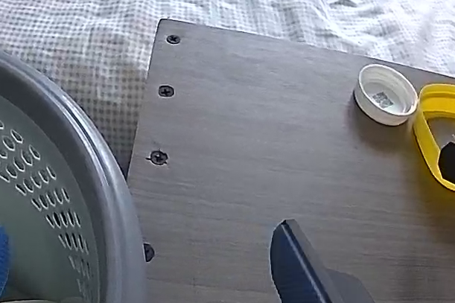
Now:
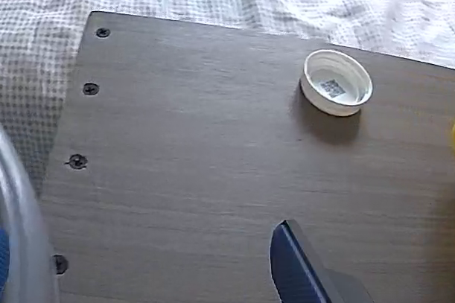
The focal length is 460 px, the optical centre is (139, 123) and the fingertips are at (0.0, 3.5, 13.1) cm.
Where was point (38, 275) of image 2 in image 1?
[132, 261]
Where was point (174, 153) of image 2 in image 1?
[246, 154]
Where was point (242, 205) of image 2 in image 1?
[308, 203]
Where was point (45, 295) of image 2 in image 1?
[138, 280]
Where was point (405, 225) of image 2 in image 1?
[443, 225]
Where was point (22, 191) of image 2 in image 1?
[115, 181]
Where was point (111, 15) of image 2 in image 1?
[180, 23]
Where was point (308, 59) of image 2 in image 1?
[362, 72]
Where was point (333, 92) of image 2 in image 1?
[383, 104]
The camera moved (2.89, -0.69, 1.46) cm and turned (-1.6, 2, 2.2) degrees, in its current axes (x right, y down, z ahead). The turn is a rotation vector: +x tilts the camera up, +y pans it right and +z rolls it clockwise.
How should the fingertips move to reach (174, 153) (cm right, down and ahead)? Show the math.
Match in image 1: (246, 154)
Lens distortion: small
Corrected for the turn = (246, 154) rotated by (1.6, -2, -2.2) degrees = (230, 137)
Parallax in x = 230 - 174 = 56 px
Pixels from centre = 230 - 139 = 91 px
Depth = (focal length * move right - pixels from centre * move ahead) / parallax = (460 * 2.89 - 91 * 1.46) / 56 = (1329.4 - 132.86) / 56 = 1196.54 / 56 = 21.4 cm
Right of the camera = (x - centre x) * depth / focal length = (174 - 139) * 21.4 / 460 = 1.6 cm
Down from the camera = (y - centre y) * depth / focal length = (153 - 123) * 21.4 / 460 = 1.4 cm
From the fingertips = (right, down, depth) - fingertips = (1.6, 1.4, 21.4) - (0.0, 3.5, 13.1) = (1.6, -2.1, 8.3) cm
Would closing now pinch that exact spot? no
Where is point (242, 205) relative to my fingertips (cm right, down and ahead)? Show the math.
Match in image 1: (308, 203)
Lens distortion: too large to triangulate
Depth by eye ≈ 19.1 cm
Right of the camera ≈ 4.4 cm
Down from the camera ≈ 3.5 cm
From the fingertips = (right, down, depth) - fingertips = (4.4, 3.5, 19.1) - (0.0, 3.5, 13.1) = (4.4, 0.0, 6.0) cm
Would closing now pinch that exact spot? no
